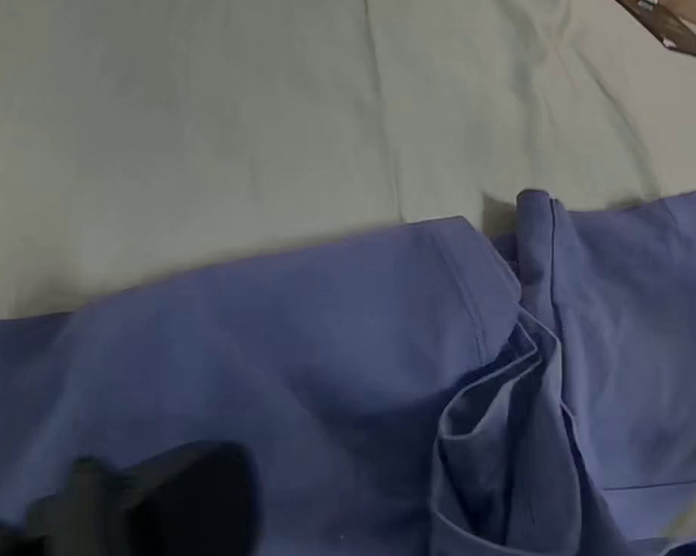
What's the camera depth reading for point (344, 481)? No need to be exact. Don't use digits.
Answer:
One hundred thirty-six millimetres
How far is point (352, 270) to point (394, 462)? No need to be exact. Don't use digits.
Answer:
Seventy-one millimetres
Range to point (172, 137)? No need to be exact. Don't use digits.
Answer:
One hundred ninety-two millimetres
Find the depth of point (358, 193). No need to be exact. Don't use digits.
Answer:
One hundred ninety-nine millimetres
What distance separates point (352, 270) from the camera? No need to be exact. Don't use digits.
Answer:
One hundred sixty-three millimetres
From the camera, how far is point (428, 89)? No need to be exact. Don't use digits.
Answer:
Two hundred forty-two millimetres
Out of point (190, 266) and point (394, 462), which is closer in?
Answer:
Point (394, 462)
